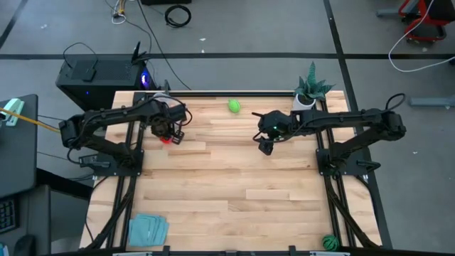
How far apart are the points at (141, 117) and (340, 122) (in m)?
0.624
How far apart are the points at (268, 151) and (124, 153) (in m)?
0.558
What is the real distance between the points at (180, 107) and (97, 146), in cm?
31.5
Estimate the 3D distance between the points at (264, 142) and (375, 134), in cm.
36.2
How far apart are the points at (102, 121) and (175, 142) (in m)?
0.293
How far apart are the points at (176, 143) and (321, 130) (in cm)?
53.8
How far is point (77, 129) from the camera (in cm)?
68.5
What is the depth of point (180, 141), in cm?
91.1
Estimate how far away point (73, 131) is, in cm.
67.4
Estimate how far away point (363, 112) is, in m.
0.676
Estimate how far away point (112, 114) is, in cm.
69.5
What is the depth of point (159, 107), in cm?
76.7
